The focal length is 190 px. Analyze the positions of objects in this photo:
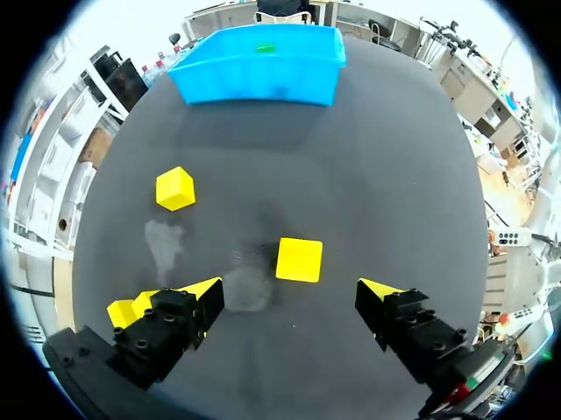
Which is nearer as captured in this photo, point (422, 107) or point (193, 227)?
point (193, 227)

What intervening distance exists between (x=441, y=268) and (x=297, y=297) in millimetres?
165

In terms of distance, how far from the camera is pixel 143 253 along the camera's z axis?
6.20 inches

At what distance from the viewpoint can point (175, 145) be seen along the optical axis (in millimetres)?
198

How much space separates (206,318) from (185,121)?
0.26m

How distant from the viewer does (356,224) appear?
0.544 ft

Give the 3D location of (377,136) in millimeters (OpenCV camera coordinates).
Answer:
(110, -96, 197)

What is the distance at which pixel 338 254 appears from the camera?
0.519 feet

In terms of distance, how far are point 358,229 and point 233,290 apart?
0.13m

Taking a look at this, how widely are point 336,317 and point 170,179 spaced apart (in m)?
0.20

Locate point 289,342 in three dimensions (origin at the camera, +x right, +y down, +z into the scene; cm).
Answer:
(0.0, 11.4, 13.5)

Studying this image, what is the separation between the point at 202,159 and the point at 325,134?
14.5 cm

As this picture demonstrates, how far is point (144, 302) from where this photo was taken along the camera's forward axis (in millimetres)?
116

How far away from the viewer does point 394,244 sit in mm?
159

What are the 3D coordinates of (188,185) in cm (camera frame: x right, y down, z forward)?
(-10.1, -2.8, 16.6)

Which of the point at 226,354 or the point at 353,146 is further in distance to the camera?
the point at 353,146

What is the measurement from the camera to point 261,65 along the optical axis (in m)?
0.15

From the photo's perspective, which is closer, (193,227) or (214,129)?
(193,227)

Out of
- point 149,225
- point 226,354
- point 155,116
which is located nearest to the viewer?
point 226,354

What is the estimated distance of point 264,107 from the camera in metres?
0.21

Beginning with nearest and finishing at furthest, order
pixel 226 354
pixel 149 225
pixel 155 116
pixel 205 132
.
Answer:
pixel 226 354 → pixel 149 225 → pixel 205 132 → pixel 155 116

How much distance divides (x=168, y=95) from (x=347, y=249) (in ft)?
1.27

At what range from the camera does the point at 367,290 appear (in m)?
0.09
